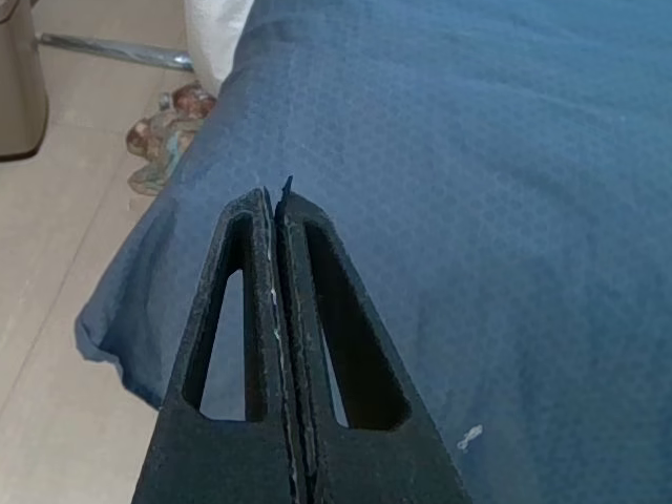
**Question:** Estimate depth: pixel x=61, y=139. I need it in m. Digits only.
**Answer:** 1.38

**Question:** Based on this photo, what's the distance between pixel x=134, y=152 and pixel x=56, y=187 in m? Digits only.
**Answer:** 0.18

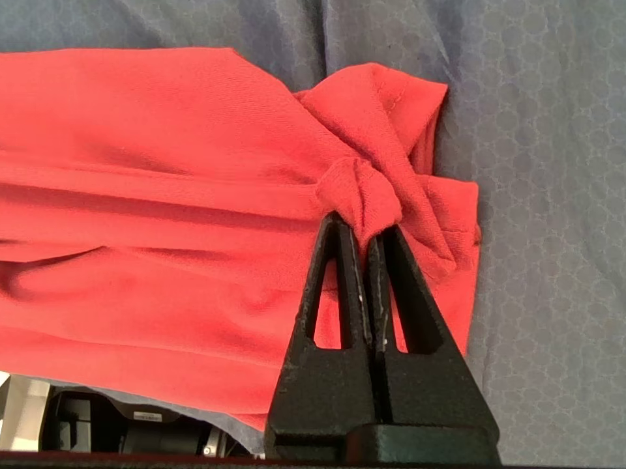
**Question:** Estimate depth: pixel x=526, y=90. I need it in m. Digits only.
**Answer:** 0.14

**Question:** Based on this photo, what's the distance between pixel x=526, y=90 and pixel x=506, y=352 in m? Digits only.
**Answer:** 0.10

